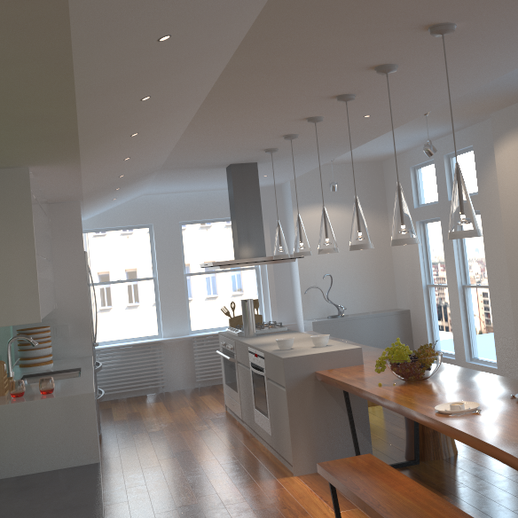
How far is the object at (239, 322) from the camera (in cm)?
836.2
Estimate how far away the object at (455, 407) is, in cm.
386.4
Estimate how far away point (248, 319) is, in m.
7.408
